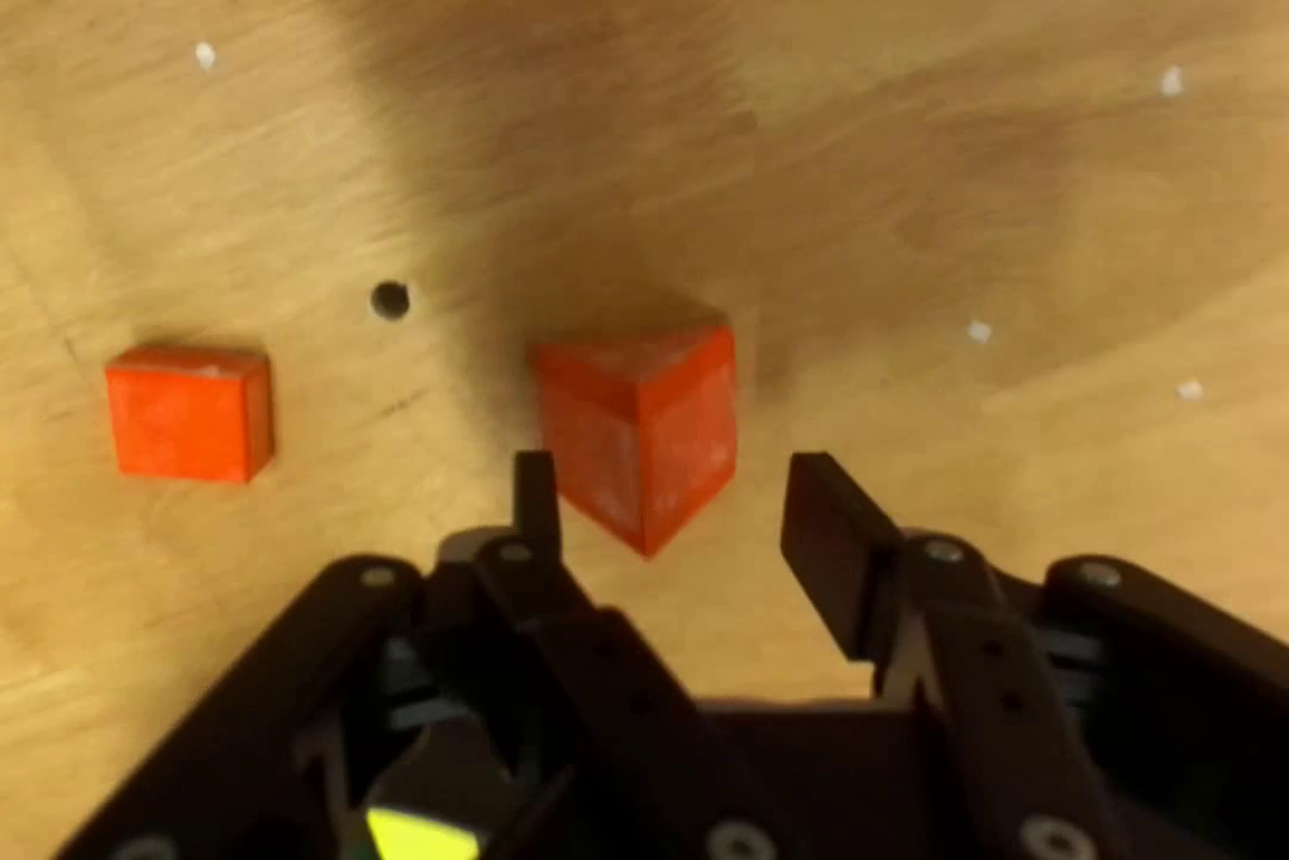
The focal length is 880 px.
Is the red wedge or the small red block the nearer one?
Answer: red wedge
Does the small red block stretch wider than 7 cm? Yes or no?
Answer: no
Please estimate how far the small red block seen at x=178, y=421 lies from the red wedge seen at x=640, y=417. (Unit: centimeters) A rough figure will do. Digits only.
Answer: 11
